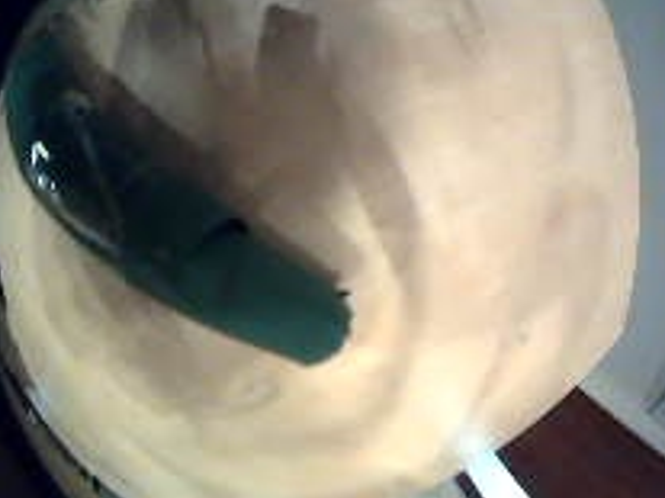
1. Please tell me the depth of the surface at (544, 20) as seen from the camera.
53 mm
2. between the surface at (281, 425) and the surface at (473, 117) which is further from camera
The surface at (281, 425)
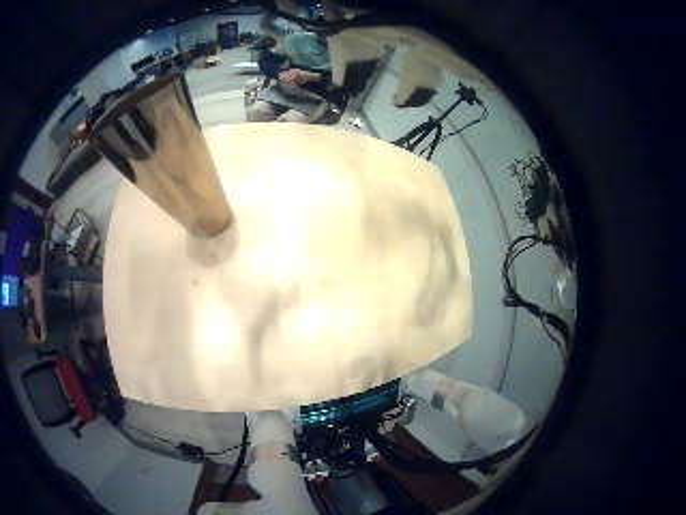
3. Please tell me the depth of the surface at (279, 144) as seen from the camera.
341 mm
4. between the surface at (354, 299) and the surface at (168, 162) which is further from camera
The surface at (354, 299)
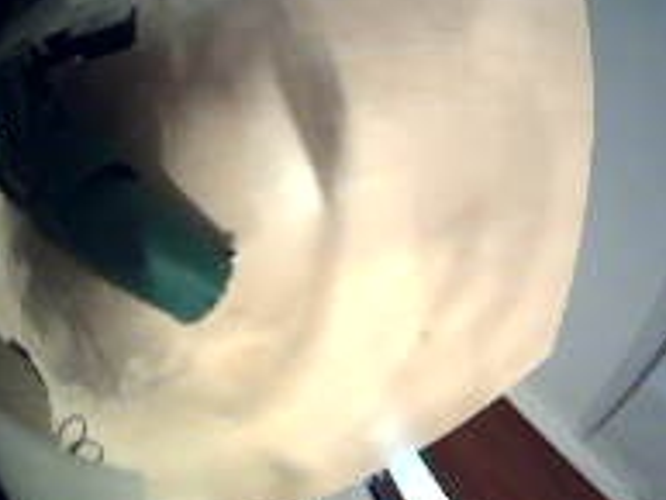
5. Please tell me the depth of the surface at (508, 298) as seen from the camera.
157 mm
6. between the surface at (402, 256) and the surface at (381, 460) which is further from camera
The surface at (381, 460)
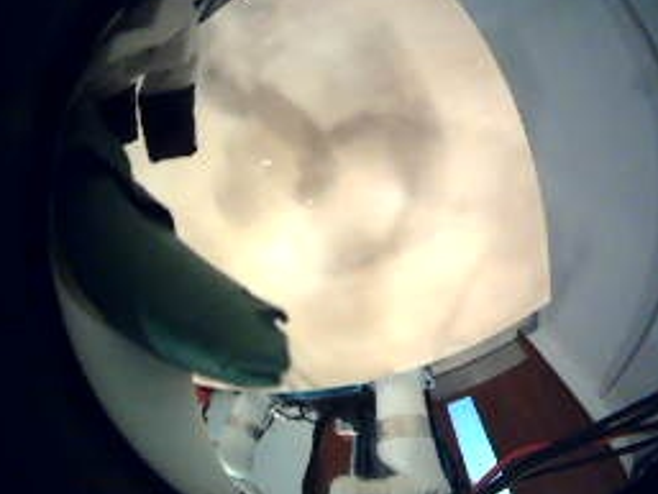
7. Please tell me the depth of the surface at (387, 180) as seen from the camera.
204 mm
8. between the surface at (518, 90) and the surface at (472, 70) which is further from camera
The surface at (518, 90)
